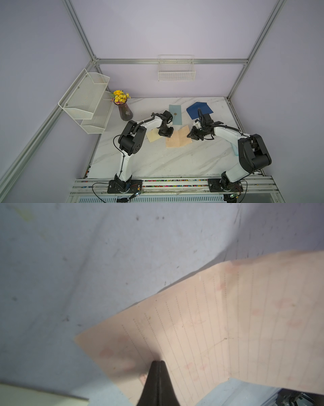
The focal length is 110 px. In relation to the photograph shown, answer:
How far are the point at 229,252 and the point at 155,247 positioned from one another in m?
0.056

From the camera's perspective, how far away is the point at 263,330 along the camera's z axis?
89 mm

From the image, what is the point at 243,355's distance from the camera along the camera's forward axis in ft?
0.366

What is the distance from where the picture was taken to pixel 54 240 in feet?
0.164

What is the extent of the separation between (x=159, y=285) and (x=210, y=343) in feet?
0.241

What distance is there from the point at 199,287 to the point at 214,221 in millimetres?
39

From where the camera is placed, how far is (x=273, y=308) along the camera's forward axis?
79mm

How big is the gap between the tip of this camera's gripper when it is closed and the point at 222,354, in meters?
0.070

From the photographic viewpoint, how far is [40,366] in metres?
0.066

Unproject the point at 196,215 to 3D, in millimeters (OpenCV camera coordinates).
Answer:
(22, -48, 67)

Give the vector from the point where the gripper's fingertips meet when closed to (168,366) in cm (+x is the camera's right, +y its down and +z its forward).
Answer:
(0.8, 0.1, 0.4)

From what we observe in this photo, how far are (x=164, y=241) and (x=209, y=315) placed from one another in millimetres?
63

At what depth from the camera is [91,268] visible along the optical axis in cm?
5.8

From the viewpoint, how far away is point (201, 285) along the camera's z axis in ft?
0.269

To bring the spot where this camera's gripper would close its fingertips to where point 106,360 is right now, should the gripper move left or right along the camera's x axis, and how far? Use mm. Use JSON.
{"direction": "left", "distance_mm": 37}

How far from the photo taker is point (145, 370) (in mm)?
93

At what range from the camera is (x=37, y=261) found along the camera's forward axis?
50 millimetres

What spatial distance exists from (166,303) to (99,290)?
0.042 metres

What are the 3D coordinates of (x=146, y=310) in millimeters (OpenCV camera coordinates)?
(-9, 5, 76)

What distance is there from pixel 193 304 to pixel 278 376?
4.36 inches

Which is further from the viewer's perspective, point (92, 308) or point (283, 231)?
point (283, 231)

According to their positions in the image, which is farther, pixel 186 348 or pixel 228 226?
pixel 186 348

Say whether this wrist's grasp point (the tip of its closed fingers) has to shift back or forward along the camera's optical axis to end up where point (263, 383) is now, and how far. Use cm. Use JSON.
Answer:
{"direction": "forward", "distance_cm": 2.5}

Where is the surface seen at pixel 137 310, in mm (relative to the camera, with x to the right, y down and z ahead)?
(-14, 5, 74)
